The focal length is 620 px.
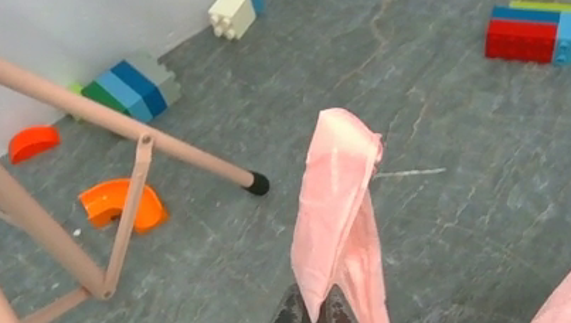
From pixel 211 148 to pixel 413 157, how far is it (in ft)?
0.643

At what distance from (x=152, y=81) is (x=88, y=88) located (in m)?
0.069

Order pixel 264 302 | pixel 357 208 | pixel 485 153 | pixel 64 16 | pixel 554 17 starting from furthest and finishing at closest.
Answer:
pixel 64 16
pixel 554 17
pixel 485 153
pixel 264 302
pixel 357 208

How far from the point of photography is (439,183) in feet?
1.740

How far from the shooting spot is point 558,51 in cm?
57.4

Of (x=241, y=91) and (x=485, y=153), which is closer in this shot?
(x=485, y=153)

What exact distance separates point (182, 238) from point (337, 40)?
10.76 inches

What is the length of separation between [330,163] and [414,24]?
1.823 feet

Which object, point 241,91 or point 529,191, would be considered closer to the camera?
point 529,191

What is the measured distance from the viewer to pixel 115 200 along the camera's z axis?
1.875 feet

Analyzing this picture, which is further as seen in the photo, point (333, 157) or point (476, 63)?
point (476, 63)

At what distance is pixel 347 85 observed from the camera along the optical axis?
0.624 metres

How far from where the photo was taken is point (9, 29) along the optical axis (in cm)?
60.4

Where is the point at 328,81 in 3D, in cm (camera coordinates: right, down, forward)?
(4.4, -8.0, 63.3)

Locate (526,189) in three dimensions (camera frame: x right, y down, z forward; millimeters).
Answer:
(204, 24, 508)

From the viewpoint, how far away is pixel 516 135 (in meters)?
0.545

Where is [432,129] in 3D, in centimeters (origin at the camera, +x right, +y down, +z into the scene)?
(13.7, -2.9, 56.8)

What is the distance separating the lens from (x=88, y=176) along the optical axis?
0.621m

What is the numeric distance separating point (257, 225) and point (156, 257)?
9.3 cm

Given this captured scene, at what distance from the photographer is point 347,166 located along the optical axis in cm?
13.5

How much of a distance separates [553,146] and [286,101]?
0.258 meters

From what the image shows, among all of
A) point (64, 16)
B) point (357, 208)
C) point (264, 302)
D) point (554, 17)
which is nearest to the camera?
point (357, 208)

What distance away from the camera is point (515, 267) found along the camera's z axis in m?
0.468
